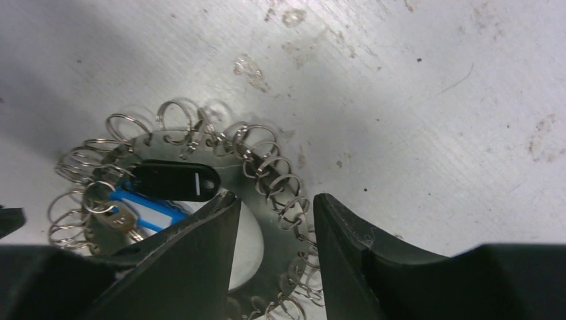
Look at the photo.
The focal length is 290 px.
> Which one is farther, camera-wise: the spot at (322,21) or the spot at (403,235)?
the spot at (403,235)
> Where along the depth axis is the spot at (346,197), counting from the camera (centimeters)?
around 16.2 centimeters
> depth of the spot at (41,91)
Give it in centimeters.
around 15.3 centimeters
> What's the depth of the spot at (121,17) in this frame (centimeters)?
around 13.8 centimeters
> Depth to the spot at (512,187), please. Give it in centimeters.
around 15.4 centimeters
